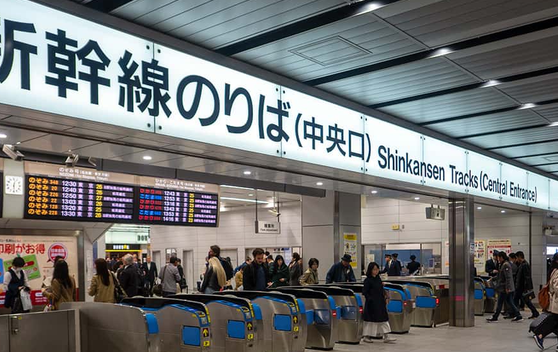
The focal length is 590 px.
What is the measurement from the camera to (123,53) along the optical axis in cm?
493

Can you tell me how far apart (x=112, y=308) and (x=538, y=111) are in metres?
6.47

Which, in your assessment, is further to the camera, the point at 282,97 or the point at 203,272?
the point at 203,272

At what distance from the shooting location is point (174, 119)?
5319 millimetres

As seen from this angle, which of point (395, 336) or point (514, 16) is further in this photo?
point (395, 336)

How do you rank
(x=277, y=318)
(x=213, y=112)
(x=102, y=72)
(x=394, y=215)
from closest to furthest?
1. (x=102, y=72)
2. (x=213, y=112)
3. (x=277, y=318)
4. (x=394, y=215)

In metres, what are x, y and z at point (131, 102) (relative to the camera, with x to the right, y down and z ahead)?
(-1.24, -0.62, 4.96)

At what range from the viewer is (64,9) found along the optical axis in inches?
178

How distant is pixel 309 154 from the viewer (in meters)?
6.88

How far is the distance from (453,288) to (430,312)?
0.68m

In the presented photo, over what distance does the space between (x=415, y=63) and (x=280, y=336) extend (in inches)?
174

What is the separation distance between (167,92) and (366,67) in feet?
7.65

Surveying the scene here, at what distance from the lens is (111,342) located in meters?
6.96

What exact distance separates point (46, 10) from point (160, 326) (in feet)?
15.3

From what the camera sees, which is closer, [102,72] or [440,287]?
[102,72]

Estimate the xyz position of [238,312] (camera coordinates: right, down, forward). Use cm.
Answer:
(-54, 184, 783)

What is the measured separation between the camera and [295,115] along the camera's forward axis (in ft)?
22.1

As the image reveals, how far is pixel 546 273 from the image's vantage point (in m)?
18.5

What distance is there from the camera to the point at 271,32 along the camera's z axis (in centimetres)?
540

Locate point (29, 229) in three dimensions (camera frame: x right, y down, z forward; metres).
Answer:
(-4.64, 1.00, 10.88)

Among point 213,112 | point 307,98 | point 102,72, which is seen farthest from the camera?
point 307,98

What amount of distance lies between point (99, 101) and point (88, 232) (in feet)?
27.3

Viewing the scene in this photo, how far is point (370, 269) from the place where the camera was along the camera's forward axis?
9826 mm
